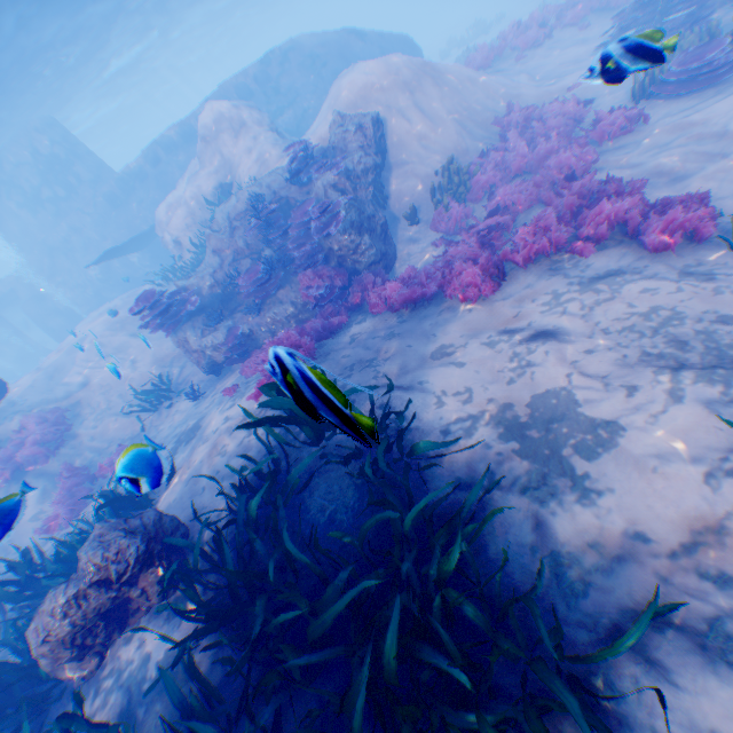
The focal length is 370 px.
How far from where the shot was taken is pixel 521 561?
3488 mm

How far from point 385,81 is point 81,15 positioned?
20.4 meters

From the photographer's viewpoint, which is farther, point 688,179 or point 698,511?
point 688,179

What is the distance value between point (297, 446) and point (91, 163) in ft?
95.5

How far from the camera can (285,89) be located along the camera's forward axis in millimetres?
20188

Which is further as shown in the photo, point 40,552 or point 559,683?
point 40,552

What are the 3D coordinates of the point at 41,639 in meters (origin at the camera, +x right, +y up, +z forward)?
(-3.66, -3.08, 4.14)

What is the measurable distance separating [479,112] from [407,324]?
968 cm

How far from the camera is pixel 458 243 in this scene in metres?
8.28

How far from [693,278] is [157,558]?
790cm

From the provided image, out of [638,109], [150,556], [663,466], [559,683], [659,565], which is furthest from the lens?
[638,109]

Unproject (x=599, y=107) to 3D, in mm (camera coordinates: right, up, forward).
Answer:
(6821, 7592, 10727)

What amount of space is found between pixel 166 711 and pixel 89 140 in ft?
198

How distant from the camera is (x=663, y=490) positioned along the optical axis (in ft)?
11.4

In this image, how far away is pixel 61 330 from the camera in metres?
25.1

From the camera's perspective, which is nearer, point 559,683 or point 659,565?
point 559,683

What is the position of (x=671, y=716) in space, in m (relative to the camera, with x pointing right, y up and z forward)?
(2.15, -2.46, 2.58)

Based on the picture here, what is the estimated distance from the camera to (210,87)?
68625mm

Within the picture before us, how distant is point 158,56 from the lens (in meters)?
33.8

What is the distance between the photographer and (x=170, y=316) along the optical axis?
34.9 ft

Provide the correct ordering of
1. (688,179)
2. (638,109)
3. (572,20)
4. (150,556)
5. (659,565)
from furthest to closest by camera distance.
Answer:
(572,20) > (638,109) > (688,179) > (150,556) > (659,565)

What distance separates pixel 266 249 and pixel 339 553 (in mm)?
8775

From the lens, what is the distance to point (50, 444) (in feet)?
37.9
